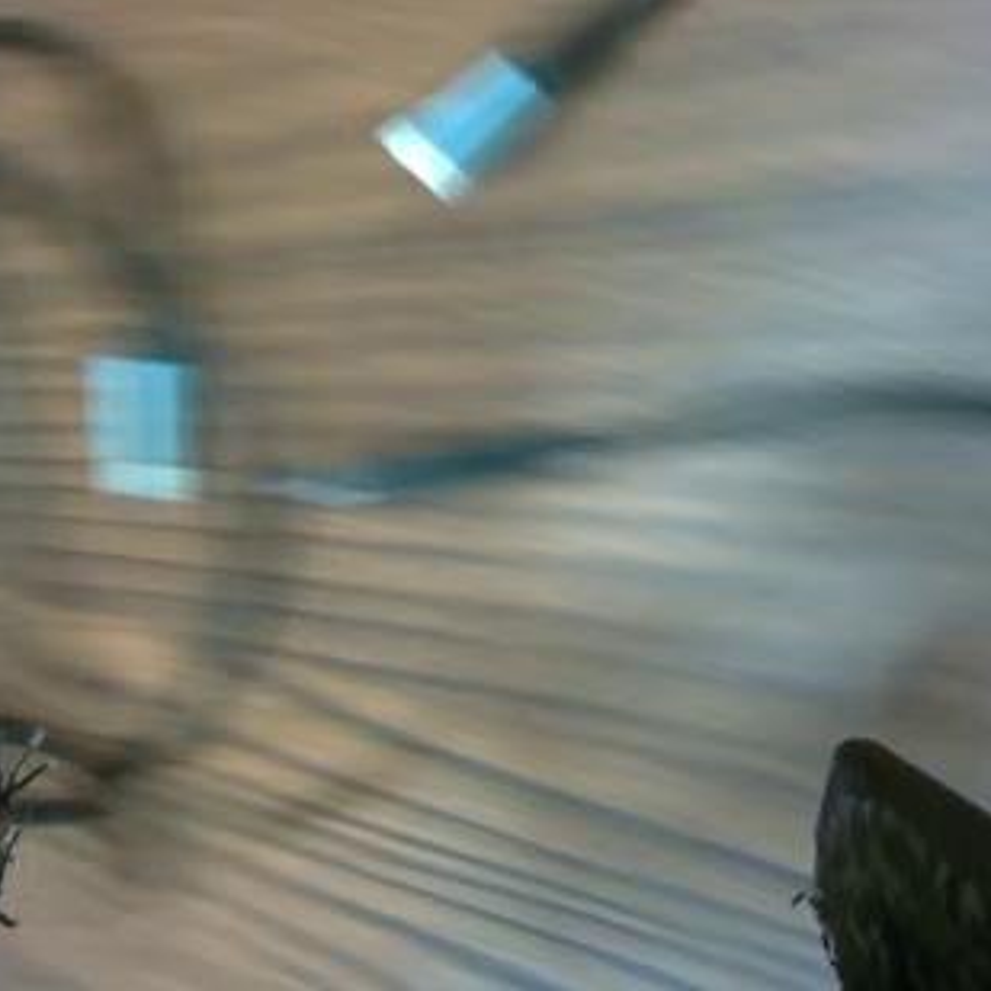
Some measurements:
Give me the depth of the silver-tipped connector at x=457, y=136.
1. 92 mm
2. 45 mm
3. 382 mm
4. 187 mm
4
how long is the silver-tipped connector at x=457, y=136
1. 27 mm
2. 118 mm
3. 72 mm
4. 44 mm
1
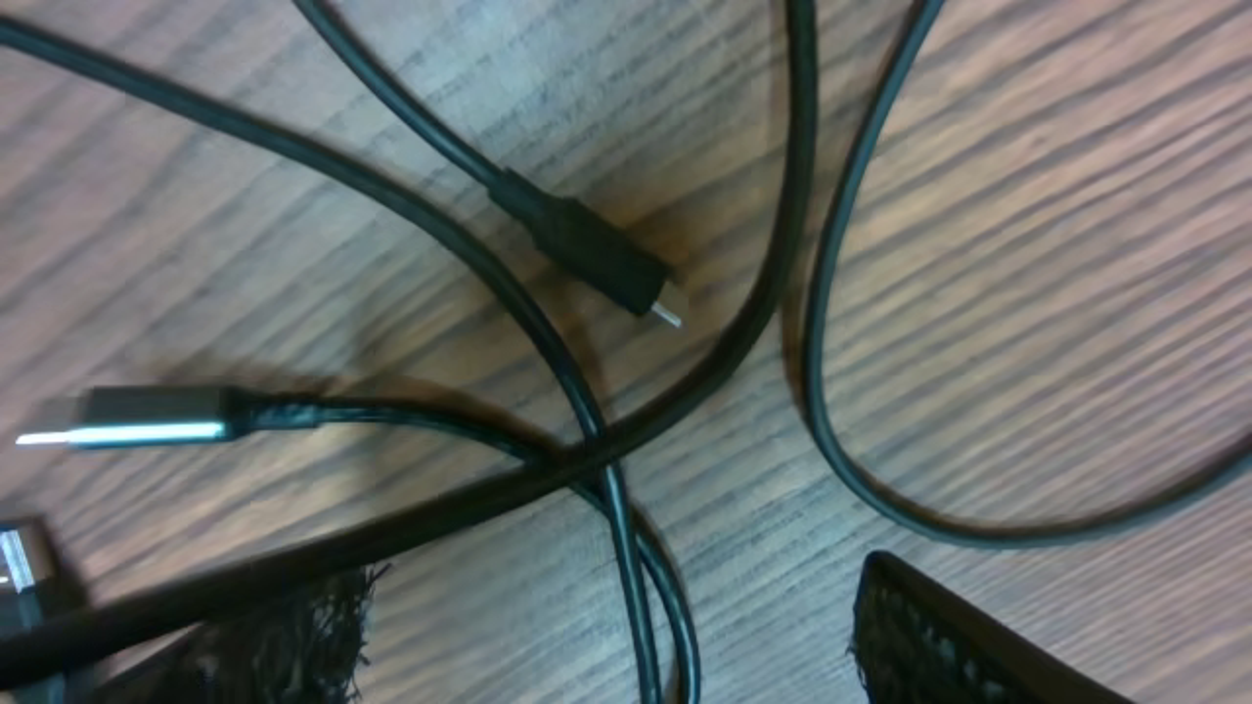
Give me the depth of the small plug at x=593, y=251.
1. 115 mm
2. 176 mm
1
how long is the small plug at x=593, y=251
1. 87 mm
2. 43 mm
3. 61 mm
2
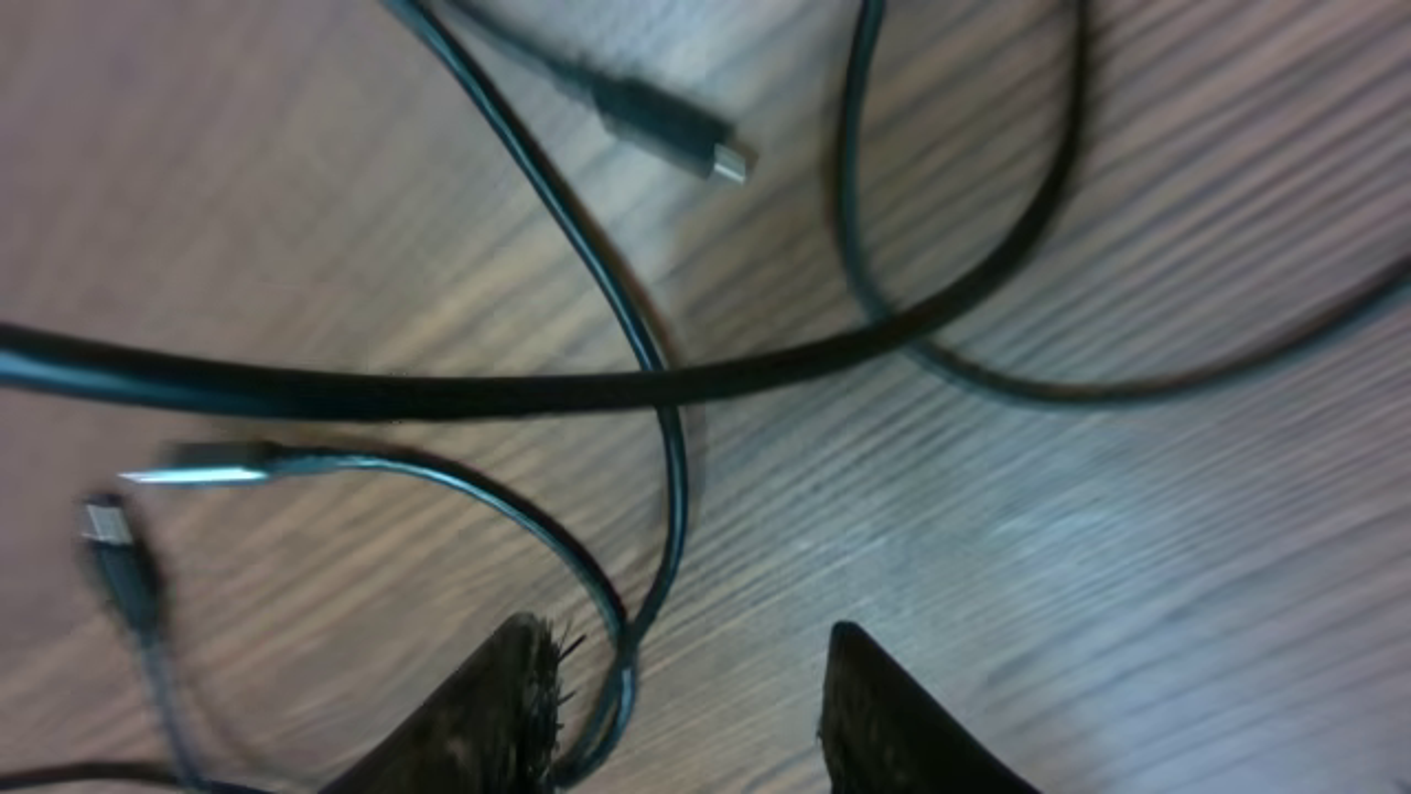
Give me the depth of the small plug at x=649, y=113.
1. 283 mm
2. 103 mm
3. 202 mm
4. 144 mm
4
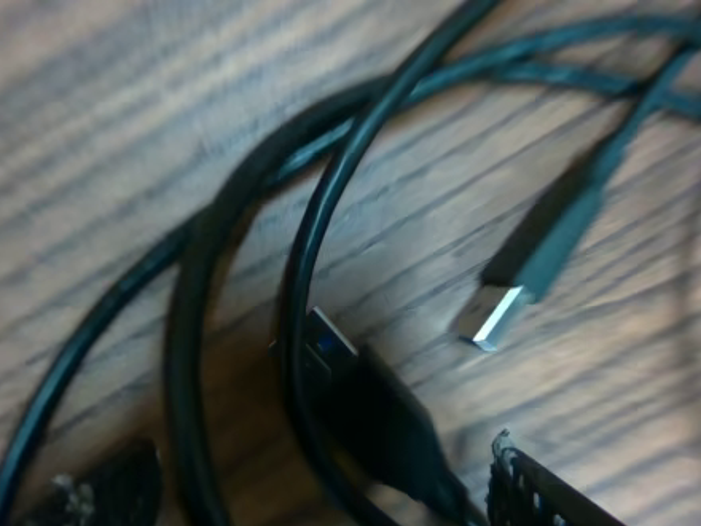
Give me the depth of the silver-tipped connector at x=488, y=313.
1. 104 mm
2. 51 mm
1
